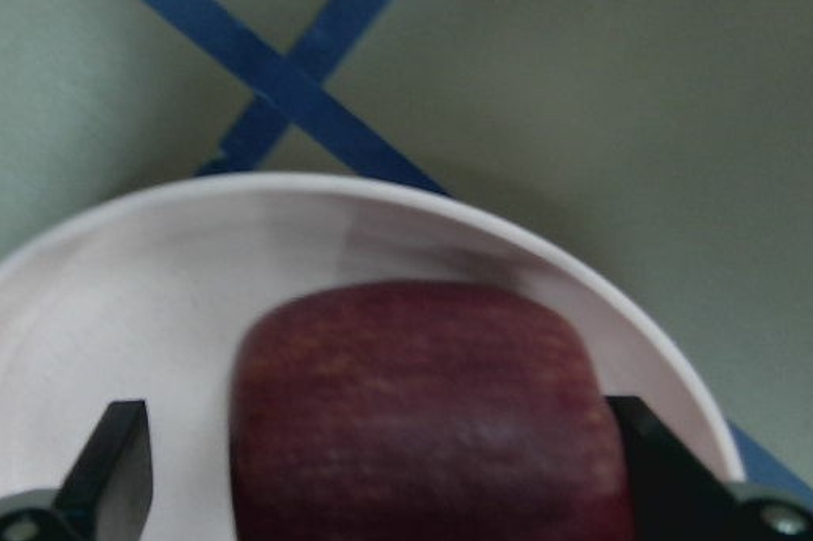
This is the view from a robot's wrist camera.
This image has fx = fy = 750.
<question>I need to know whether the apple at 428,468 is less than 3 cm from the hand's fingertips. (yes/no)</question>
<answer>No.</answer>
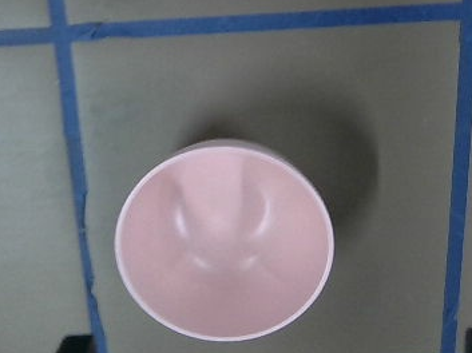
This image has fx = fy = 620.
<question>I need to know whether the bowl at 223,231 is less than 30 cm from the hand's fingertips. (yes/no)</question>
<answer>Yes.</answer>
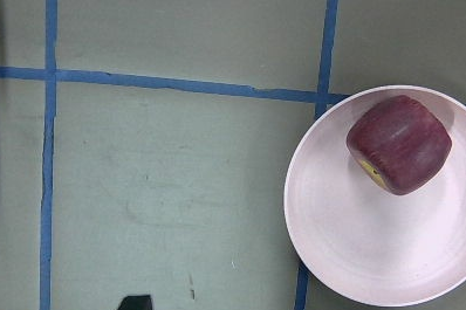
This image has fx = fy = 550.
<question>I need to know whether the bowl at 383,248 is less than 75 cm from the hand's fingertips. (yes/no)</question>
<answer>Yes.</answer>
